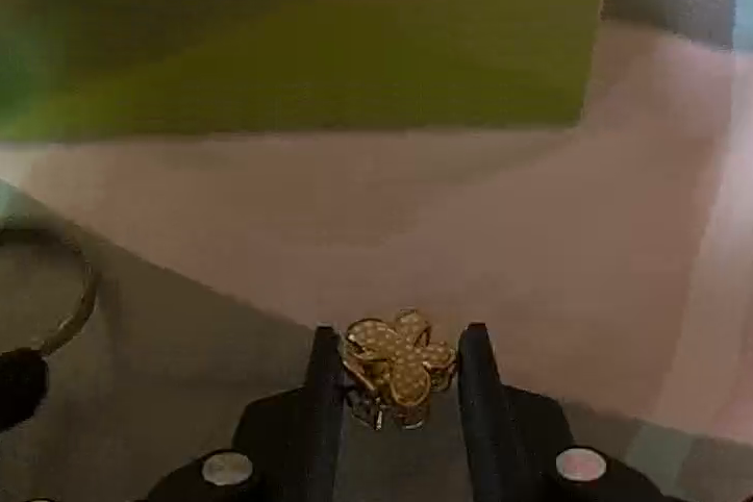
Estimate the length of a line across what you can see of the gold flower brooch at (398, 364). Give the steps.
Actual span ~ 2.2 cm
Opposite edges: (389, 318), (412, 427)
Span in the image = sqrt((412 - 389)**2 + (427 - 318)**2) = 111 px
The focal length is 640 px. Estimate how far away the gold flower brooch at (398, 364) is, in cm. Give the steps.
Distance = focal length * actual span / span in the image = 640 * 2.2 / 111 = 12.7 cm
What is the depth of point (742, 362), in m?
0.14
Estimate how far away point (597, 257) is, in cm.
15.7
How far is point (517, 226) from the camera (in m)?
0.16
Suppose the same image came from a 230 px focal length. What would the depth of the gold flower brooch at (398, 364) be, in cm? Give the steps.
Distance = focal length * actual span / span in the image = 230 * 2.2 / 111 = 4.6 cm
